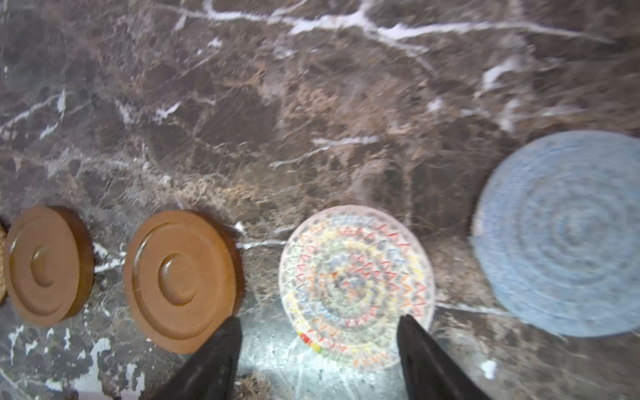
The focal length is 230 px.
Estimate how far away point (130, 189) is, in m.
0.208
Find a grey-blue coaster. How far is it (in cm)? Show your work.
Pixel: (556, 234)
Edge pixels: (555, 134), (555, 333)
Size in pixels = 333 − 134 = 199 px
True size ≈ 10.8 cm
Depth = focal length × true size ÷ size in pixels = 230 × 10.8 ÷ 199 = 12.5 cm
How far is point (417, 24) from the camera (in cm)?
15.2
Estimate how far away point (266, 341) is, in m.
0.176
